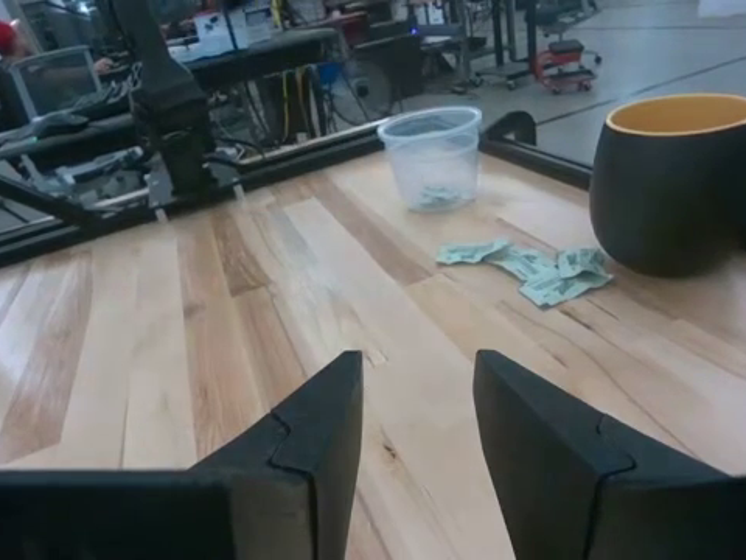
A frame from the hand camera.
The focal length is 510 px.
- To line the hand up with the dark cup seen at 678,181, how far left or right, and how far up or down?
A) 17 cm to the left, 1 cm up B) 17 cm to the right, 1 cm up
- B
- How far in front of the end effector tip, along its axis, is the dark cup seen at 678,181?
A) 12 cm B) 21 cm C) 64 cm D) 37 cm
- B
